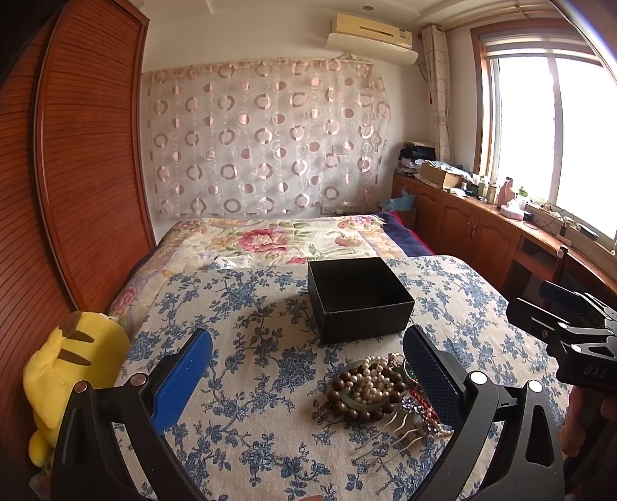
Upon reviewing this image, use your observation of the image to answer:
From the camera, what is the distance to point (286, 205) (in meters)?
2.21

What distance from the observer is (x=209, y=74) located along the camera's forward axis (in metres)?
1.46

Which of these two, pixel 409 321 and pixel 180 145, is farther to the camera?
pixel 180 145

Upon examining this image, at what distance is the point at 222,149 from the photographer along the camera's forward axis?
183.6cm

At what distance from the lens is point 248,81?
157.3cm

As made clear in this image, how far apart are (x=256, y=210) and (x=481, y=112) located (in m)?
2.28

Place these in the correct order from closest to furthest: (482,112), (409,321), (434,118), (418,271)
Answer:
(409,321), (418,271), (482,112), (434,118)

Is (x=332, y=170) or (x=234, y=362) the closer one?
(x=234, y=362)

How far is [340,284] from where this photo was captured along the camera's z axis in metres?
0.40

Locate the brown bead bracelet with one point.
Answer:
[363,393]

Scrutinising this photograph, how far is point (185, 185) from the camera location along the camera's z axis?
191.1 centimetres

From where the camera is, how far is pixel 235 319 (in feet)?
1.13

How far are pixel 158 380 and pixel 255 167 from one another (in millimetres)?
2154

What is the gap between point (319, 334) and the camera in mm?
318

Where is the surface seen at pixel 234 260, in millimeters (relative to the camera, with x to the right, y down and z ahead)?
(-339, -9, 1054)

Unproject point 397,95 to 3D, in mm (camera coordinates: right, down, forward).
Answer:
(887, -1658, 1810)

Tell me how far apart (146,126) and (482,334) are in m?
2.56

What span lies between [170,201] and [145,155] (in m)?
0.54
